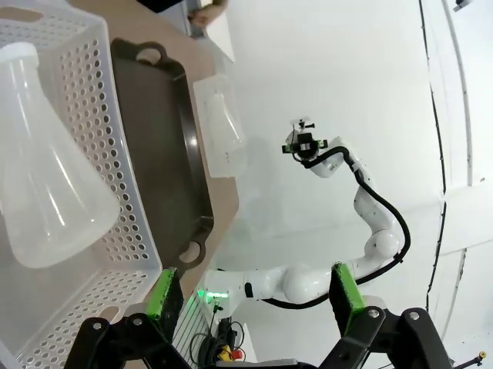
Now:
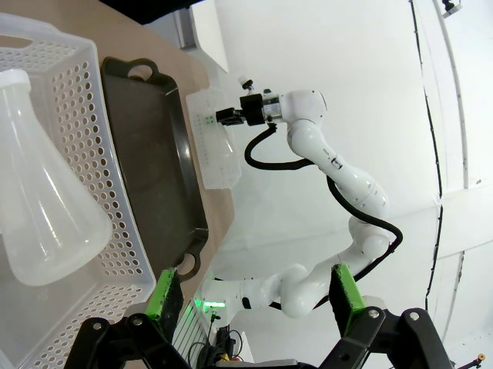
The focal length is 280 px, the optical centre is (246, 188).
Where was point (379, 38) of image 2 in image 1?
[386, 32]
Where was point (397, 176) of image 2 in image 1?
[401, 171]
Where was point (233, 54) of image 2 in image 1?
[239, 45]
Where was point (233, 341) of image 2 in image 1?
[235, 333]
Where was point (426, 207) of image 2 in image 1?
[429, 203]
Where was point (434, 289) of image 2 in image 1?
[436, 286]
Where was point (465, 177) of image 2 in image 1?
[469, 175]
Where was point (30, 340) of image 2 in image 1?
[29, 327]
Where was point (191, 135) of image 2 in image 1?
[198, 122]
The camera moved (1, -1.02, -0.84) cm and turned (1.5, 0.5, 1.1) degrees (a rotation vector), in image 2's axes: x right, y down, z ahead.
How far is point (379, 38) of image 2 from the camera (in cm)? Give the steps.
Match in image 1: (386, 32)
Lens distortion: too large to triangulate
Depth ≈ 139.0 cm
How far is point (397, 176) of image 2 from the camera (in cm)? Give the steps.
Match in image 1: (401, 171)
Lens distortion: too large to triangulate
Depth ≈ 163.5 cm
